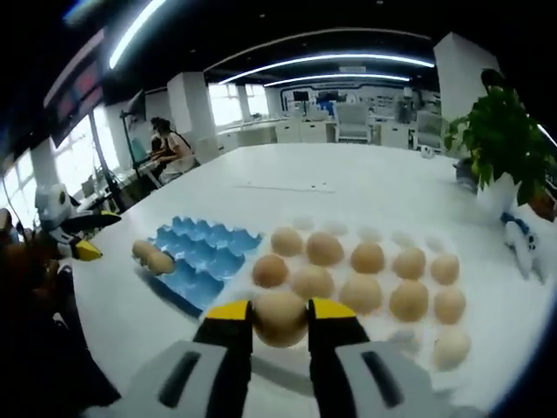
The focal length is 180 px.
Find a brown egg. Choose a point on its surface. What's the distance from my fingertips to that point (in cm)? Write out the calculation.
Where the fingertips would meet: pixel (296, 290), depth ≈ 12.8 cm
Brown egg: pixel (270, 272), depth ≈ 18.9 cm
Ahead = object depth - fingertip depth = 18.9 - 12.8 = 6.1 cm
Right of the fingertips ≈ -2.3 cm
Down from the fingertips ≈ 0.5 cm
Distance = √(ahead² + right² + down²) = √(6.1² + (-2.3)² + 0.5²) = 6.5 cm
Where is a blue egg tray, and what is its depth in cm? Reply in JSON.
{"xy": [207, 252], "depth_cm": 26.1}
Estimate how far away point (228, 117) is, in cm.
504.0
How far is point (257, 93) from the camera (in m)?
5.696
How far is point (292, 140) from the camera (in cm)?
257.4
